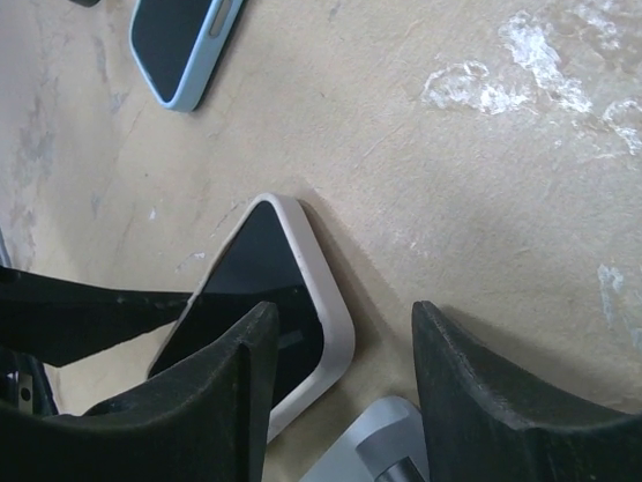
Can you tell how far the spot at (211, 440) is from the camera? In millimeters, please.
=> 78 millimeters.
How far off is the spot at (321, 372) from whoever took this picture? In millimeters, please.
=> 162 millimeters.
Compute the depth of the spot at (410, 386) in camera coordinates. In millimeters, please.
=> 155 millimeters.
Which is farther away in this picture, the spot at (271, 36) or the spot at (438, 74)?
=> The spot at (271, 36).
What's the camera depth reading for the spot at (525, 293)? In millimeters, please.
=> 128 millimeters.
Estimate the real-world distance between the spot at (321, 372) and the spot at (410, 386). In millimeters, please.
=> 29 millimeters.
